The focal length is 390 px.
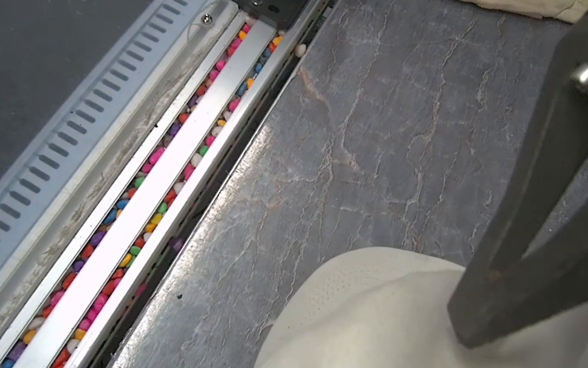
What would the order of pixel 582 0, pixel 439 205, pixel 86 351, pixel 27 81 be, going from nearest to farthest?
1. pixel 86 351
2. pixel 439 205
3. pixel 27 81
4. pixel 582 0

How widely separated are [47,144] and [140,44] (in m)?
0.113

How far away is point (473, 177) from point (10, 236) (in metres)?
0.376

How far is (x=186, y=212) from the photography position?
320 mm

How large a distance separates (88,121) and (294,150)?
173 mm

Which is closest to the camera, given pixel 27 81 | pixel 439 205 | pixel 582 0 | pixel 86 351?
pixel 86 351

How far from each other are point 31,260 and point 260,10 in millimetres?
274

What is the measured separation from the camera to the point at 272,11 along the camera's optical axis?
37.7 cm

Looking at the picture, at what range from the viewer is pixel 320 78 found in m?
0.359

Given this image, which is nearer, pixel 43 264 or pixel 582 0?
pixel 43 264

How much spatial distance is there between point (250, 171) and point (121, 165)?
10.5cm

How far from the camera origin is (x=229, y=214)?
31.7 centimetres

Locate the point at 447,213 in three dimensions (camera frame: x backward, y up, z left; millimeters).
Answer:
(-317, -24, -132)

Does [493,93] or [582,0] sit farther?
[582,0]

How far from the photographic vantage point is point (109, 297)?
0.988 ft

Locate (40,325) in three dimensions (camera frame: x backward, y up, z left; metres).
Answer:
(-0.295, -0.098, 0.184)

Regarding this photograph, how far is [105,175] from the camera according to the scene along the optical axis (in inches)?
12.89

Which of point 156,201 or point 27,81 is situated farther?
point 27,81

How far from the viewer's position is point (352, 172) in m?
0.329

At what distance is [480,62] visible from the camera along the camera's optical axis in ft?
1.206

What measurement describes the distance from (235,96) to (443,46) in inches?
8.07

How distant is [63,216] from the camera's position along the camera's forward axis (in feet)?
1.038

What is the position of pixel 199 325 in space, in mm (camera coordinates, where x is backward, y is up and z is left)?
(-288, -99, 69)
